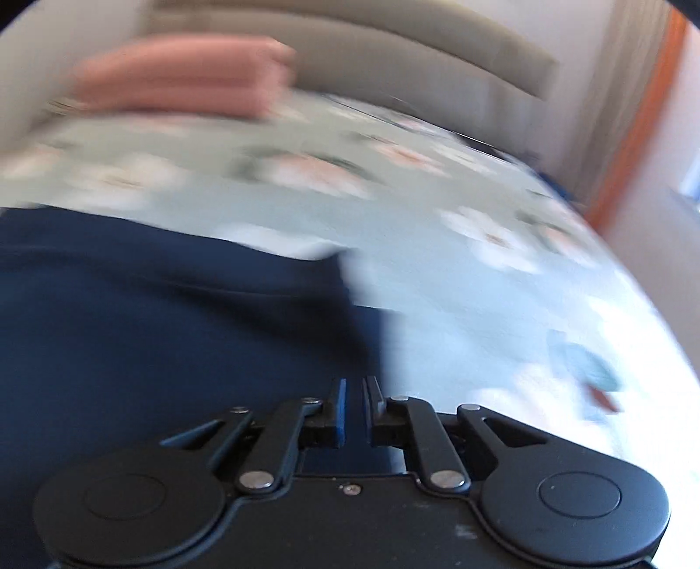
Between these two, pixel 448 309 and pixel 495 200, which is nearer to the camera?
pixel 448 309

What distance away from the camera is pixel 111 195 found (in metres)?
0.33

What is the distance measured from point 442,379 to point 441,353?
2.9cm

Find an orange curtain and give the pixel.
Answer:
[643,104]

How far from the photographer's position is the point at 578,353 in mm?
347

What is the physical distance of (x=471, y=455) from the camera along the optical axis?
7.4 centimetres

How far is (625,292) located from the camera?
1.912ft

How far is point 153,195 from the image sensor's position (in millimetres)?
345

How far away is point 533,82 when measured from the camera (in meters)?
1.12

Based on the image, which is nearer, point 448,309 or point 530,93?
point 448,309

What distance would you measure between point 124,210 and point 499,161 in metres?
1.22

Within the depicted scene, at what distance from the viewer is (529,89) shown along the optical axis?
1144 mm

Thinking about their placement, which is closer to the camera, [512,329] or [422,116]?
[512,329]

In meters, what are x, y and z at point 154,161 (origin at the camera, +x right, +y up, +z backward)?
(-0.314, 0.224, -0.412)

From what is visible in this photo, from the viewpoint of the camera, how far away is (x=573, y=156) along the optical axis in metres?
1.45

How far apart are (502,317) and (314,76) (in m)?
1.19

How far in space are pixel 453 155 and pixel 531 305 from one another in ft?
2.16

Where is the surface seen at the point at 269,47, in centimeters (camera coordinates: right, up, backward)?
(-20.7, 63.5, -60.5)
